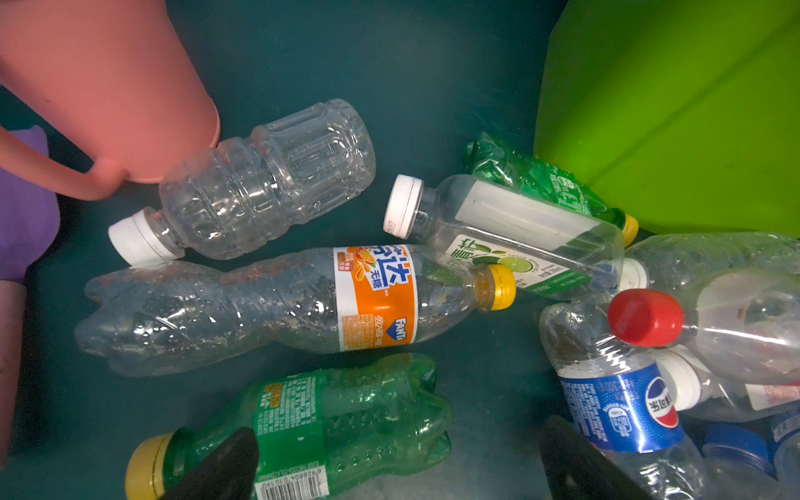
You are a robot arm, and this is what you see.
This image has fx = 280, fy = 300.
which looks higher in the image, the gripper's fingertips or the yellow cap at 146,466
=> The gripper's fingertips
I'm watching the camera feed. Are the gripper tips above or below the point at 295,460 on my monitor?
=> Above
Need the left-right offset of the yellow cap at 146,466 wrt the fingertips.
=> 11.7 cm left
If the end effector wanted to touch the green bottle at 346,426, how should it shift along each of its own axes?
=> 2.2 cm left; 3.5 cm down; 2.9 cm forward
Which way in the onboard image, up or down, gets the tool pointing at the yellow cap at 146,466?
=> Down
